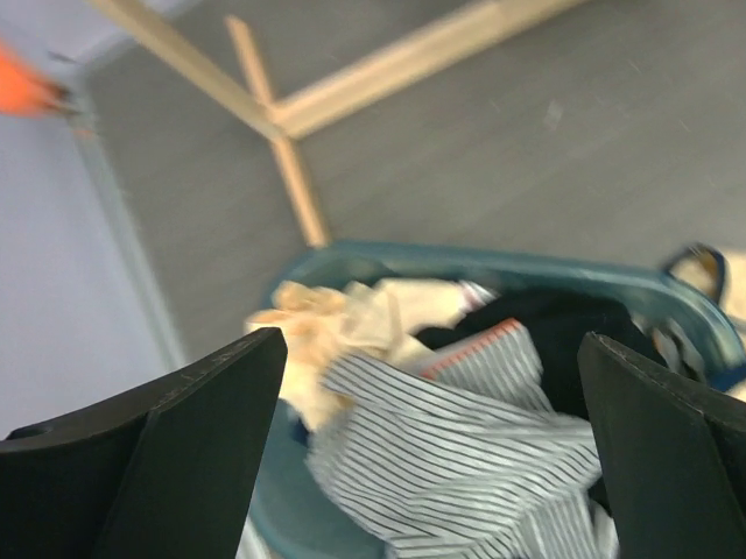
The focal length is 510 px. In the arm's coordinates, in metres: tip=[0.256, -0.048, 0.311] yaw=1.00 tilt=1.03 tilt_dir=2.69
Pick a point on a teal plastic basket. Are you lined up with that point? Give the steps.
Teal plastic basket: pixel (304, 526)
Going straight down, the gripper lands at: (488, 351)
Error right in the picture ~ -0.146 m
Error up in the picture ~ -0.135 m
Picture right, in the arm's axes = (cos(yaw), sin(yaw)) = (cos(1.00), sin(1.00)) = (0.540, 0.841)
Picture up, in the arm's axes = (-sin(yaw), cos(yaw)) = (-0.841, 0.540)
Move = error right * picture right + error up * picture up = -0.146 * (0.540, 0.841) + (-0.135) * (-0.841, 0.540) = (0.035, -0.196) m
Target = tip + move = (0.256, -0.048) + (0.035, -0.196) = (0.291, -0.244) m
Length of the move = sqrt(0.035**2 + (-0.196)**2) = 0.199 m
Lined up (within 0.02 m)? 0.199 >= 0.02, so no
